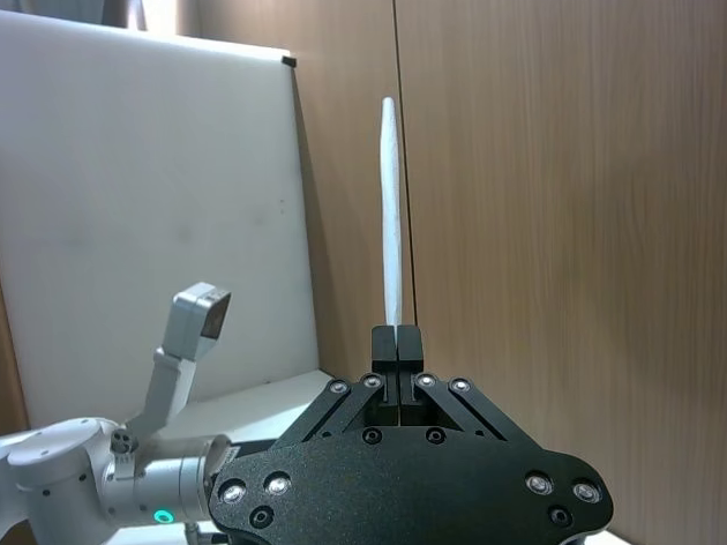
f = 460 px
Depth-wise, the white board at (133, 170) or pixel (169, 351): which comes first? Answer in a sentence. When the white board at (133, 170) and pixel (169, 351) are compared by distance to the camera, the closer is pixel (169, 351).
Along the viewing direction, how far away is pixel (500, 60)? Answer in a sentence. The depth at pixel (500, 60) is 19.1 inches.
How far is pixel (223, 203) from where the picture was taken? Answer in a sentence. Relative to the camera, pixel (223, 203) sits at a depth of 33.3 inches.
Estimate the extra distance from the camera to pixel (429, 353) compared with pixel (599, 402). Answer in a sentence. Pixel (429, 353) sits deeper in the scene than pixel (599, 402), by 8.6 inches.
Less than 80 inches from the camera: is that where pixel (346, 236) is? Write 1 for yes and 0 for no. 1
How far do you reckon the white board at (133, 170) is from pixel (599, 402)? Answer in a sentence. A straight line from the white board at (133, 170) to pixel (599, 402) would be 29.8 inches long.
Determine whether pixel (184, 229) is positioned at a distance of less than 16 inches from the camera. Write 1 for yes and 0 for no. 0
